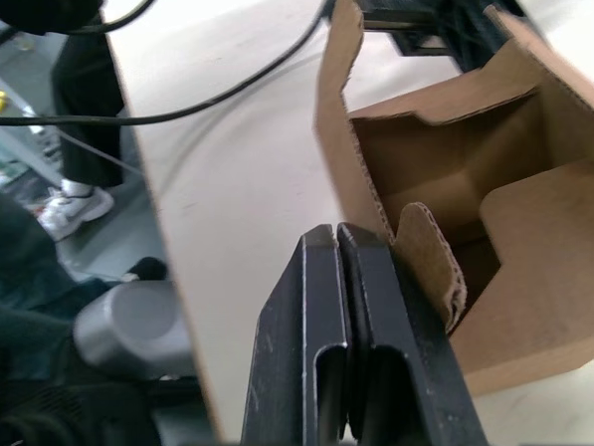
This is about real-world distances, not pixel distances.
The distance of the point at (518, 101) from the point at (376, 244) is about 0.074 m.
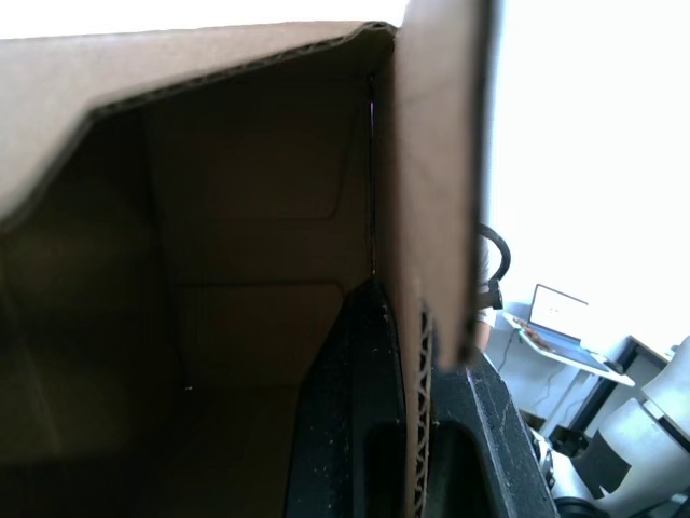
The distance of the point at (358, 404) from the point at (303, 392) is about 0.009 m.
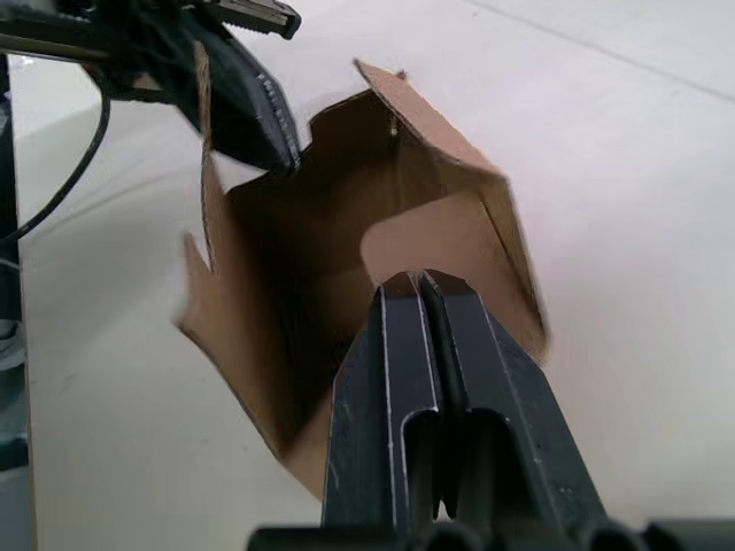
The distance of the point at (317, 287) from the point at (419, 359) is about 0.108 m.
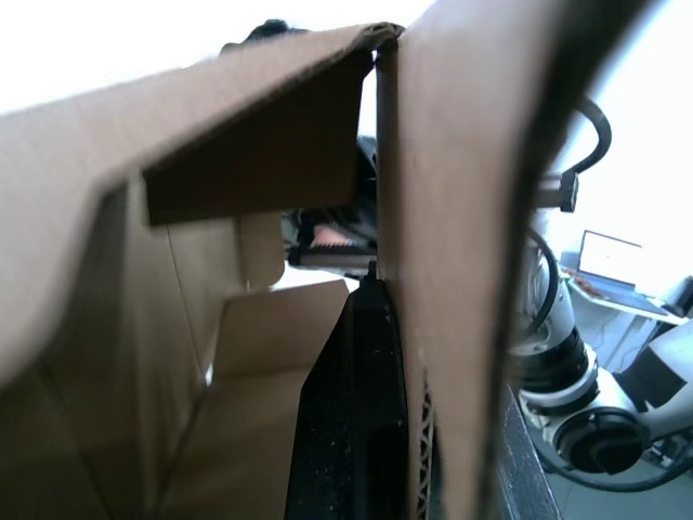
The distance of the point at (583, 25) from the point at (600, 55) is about 0.003 m.
